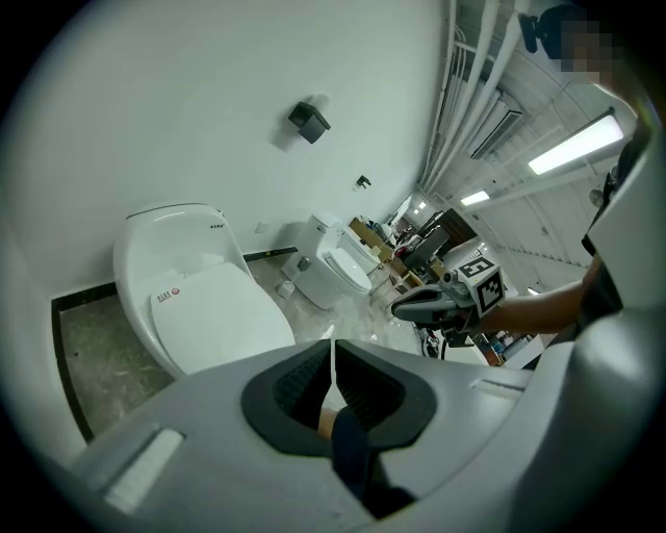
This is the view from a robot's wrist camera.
Depth estimate for the point at (250, 238), please.
Answer: 105 cm.
Tell me by how much the point at (451, 186) is farther from the camera than the point at (279, 208).
Answer: 237 cm.
Along the viewing direction, how far away is the point at (262, 257)?
Answer: 134 cm.
